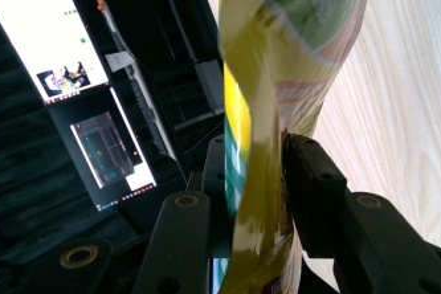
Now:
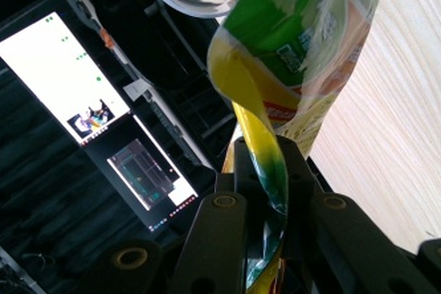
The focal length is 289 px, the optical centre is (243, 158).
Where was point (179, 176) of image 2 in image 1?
[142, 161]
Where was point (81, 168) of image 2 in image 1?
[40, 128]
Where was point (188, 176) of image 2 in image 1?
[151, 164]
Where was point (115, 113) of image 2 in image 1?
[92, 80]
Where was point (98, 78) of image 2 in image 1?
[83, 40]
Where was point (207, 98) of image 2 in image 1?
[191, 91]
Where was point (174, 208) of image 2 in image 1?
[128, 192]
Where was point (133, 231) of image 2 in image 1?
[80, 206]
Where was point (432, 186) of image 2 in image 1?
hidden
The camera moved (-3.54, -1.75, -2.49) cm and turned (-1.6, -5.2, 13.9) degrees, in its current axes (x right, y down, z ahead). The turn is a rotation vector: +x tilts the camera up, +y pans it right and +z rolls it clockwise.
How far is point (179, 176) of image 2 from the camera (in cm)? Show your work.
Same point in image 1: (142, 161)
Lens distortion: small
Without the rotation = (142, 161) rotated by (1.6, 5.2, -13.9) degrees = (173, 173)
Shift in x = 173 - 179 = -6 px, too small to triangulate
Estimated depth ≈ 188.6 cm
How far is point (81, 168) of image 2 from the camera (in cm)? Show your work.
Same point in image 1: (40, 128)
Lens distortion: small
Without the rotation = (40, 128) rotated by (1.6, 5.2, -13.9) degrees = (74, 166)
Shift in x = 74 - 81 = -7 px, too small to triangulate
Estimated depth ≈ 215.9 cm
